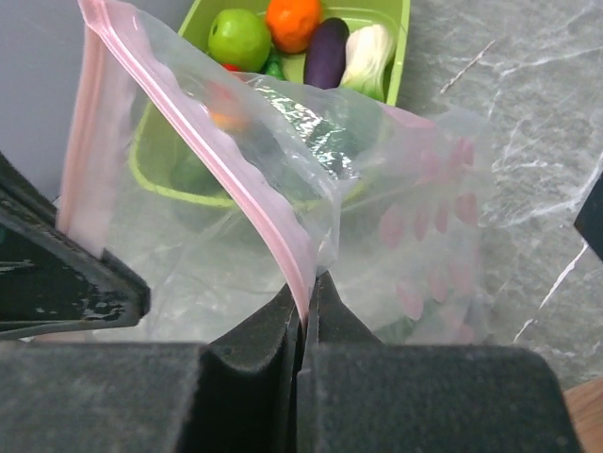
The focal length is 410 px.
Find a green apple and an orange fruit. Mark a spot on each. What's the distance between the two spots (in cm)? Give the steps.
Green apple: at (238, 44), depth ≈ 49.7 cm
Orange fruit: at (296, 24), depth ≈ 51.8 cm
Offset in the image plane ≈ 7.7 cm
Depth offset = 51.8 - 49.7 = 2.1 cm
Total distance = √(offset in the image plane² + depth offset²) = √(7.7² + 2.1²) = 8.0 cm
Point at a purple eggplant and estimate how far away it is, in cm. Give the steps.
Position in the image: (324, 65)
Edge pixels: (307, 50), (345, 55)
Span in pixels = √((345 - 307)² + (55 - 50)²) = 38 px
Actual span ≈ 4.8 cm
Distance = focal length · actual span / span in pixels = 410 · 4.8 / 38 = 51.8 cm
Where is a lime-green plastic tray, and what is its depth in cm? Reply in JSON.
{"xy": [157, 172], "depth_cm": 44.1}
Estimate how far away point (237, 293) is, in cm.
43.8
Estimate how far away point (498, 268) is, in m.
0.40
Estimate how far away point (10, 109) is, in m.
0.48
